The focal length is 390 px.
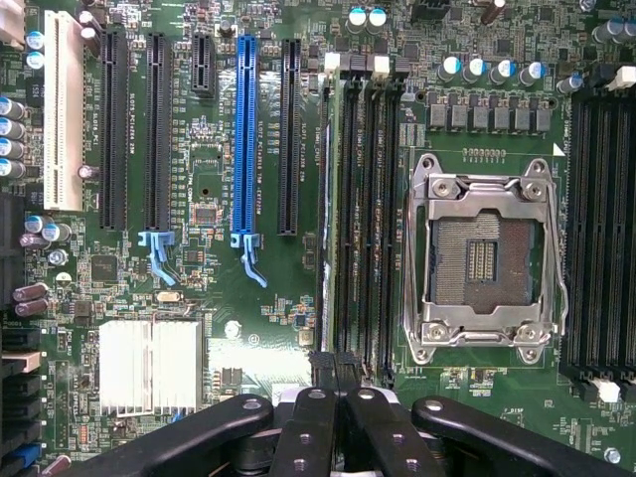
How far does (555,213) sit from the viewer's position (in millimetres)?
194

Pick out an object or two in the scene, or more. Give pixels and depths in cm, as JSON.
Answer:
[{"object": "heatsink", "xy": [150, 365], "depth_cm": 18.0}, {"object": "processor socket", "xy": [483, 258], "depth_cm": 19.2}, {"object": "ram stick", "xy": [324, 210], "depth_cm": 18.9}]

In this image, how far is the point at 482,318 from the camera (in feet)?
0.626

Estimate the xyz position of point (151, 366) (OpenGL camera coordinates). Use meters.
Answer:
(-0.077, -0.057, -0.180)

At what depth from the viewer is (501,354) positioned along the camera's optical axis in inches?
7.75

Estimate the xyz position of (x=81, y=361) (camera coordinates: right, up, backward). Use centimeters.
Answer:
(-11.4, -5.7, -18.7)

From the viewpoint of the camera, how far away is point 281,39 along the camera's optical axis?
18.7cm

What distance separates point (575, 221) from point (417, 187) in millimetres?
82

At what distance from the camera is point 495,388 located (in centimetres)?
19.8

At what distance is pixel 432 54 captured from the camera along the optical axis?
7.50 inches

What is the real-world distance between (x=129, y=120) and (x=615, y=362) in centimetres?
26.8

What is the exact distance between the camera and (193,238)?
0.188m

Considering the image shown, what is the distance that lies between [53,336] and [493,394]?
0.219m

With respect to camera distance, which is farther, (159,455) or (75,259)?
(75,259)

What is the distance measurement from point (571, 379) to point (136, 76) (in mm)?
259

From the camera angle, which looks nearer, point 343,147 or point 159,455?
point 159,455

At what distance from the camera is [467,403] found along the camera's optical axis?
197mm
